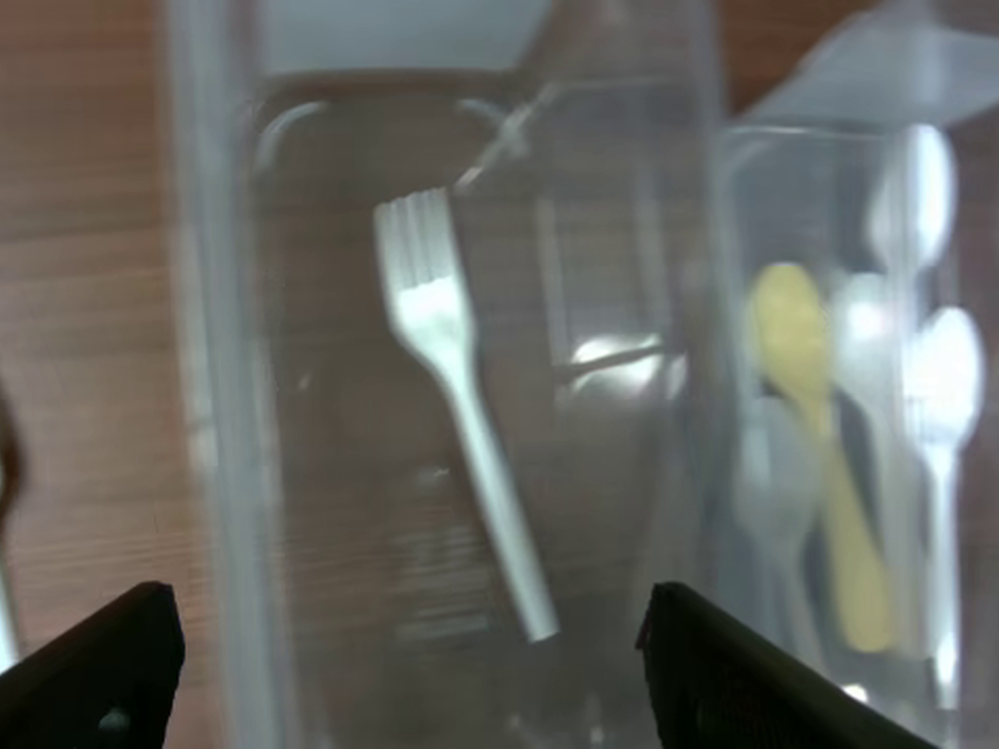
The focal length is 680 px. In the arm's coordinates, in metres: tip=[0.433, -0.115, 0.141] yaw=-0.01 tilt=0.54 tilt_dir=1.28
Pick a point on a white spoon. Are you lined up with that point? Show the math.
White spoon: at (864, 319)
Where the gripper would land: (349, 493)
Offset right in the picture: about 0.204 m
Offset up in the picture: about 0.069 m
Picture right, in the arm's axes = (cos(yaw), sin(yaw)) = (cos(-0.01), sin(-0.01)) = (1.000, -0.010)
Picture up, in the arm's axes = (-sin(yaw), cos(yaw)) = (0.010, 1.000)
Move = offset right * picture right + offset up * picture up = 0.204 * (1.000, -0.010) + 0.069 * (0.010, 1.000) = (0.205, 0.067) m
Goal = tip + move = (0.433, -0.115) + (0.205, 0.067) = (0.638, -0.048) m
Length of the move = sqrt(0.205^2 + 0.067^2) = 0.216 m
Lined up (within 0.02 m)? 0.216 >= 0.02, so no
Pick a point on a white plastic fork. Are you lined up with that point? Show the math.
White plastic fork: at (425, 292)
Where the gripper would land: (349, 493)
Offset right in the picture: about 0.027 m
Offset up in the picture: about 0.075 m
Picture right, in the arm's axes = (cos(yaw), sin(yaw)) = (cos(-0.01), sin(-0.01)) = (1.000, -0.010)
Picture up, in the arm's axes = (-sin(yaw), cos(yaw)) = (0.010, 1.000)
Move = offset right * picture right + offset up * picture up = 0.027 * (1.000, -0.010) + 0.075 * (0.010, 1.000) = (0.028, 0.075) m
Goal = tip + move = (0.433, -0.115) + (0.028, 0.075) = (0.461, -0.040) m
Length of the move = sqrt(0.028^2 + 0.075^2) = 0.080 m
Lined up (within 0.02 m)? 0.080 >= 0.02, so no
